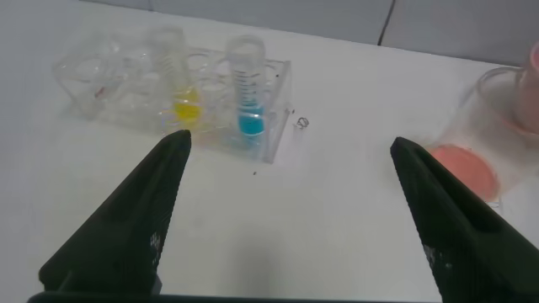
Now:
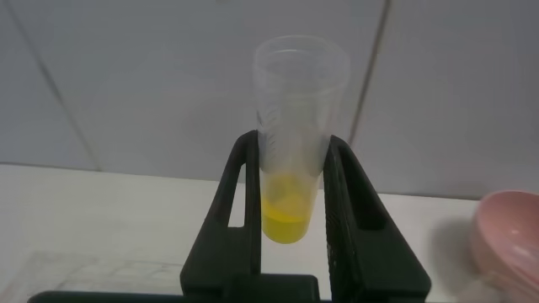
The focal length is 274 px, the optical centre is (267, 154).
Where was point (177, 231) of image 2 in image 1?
[212, 60]
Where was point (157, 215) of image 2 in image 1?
[196, 47]
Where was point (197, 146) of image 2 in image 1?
out of view
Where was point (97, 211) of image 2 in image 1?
[143, 39]
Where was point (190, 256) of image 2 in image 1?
on the gripper
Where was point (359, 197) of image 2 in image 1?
on the gripper
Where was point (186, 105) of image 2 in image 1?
out of view
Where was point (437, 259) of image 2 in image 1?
[463, 112]
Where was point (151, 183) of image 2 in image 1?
[192, 24]
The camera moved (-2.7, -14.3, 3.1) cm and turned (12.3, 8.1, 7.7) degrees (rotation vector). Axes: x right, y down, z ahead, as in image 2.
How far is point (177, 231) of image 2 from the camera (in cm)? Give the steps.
Same point in image 1: (212, 60)
Lens distortion: small
Without the rotation = (212, 60) rotated by (-12.3, -8.1, -7.7) degrees = (165, 130)
Shift in y = 130 - 231 = -101 px
Pixels from centre = 130 - 154 = -24 px
Depth = (focal length * move down - pixels from centre * move ahead) / shift = (274 * (-14.3) - (-24) * 3.1) / (-101) = (-3918.2 - (-74.4)) / (-101) = -3843.8 / (-101) = 38.1 cm
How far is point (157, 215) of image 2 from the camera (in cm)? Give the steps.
Same point in image 1: (196, 47)
Lens distortion: small
Without the rotation = (196, 47) rotated by (-12.3, -8.1, -7.7) degrees = (148, 120)
Shift in y = 120 - 215 = -95 px
Pixels from centre = 120 - 154 = -34 px
Depth = (focal length * move down - pixels from centre * move ahead) / shift = (274 * (-14.3) - (-34) * 3.1) / (-95) = (-3918.2 - (-105.4)) / (-95) = -3812.8 / (-95) = 40.1 cm
